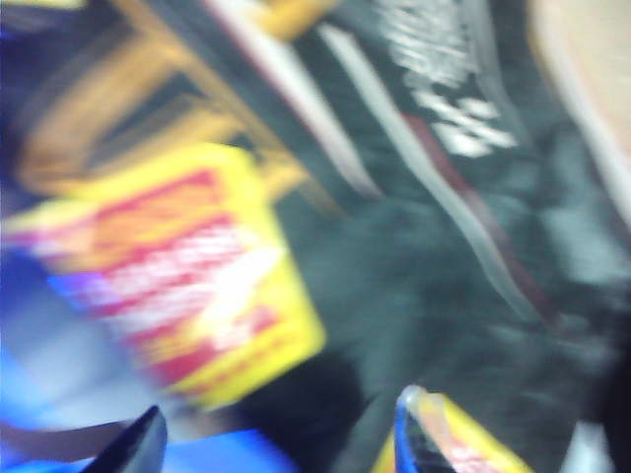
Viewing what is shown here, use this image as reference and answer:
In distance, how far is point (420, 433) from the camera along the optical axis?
0.279 feet

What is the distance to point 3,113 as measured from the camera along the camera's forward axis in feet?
0.535

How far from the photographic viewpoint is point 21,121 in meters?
0.168
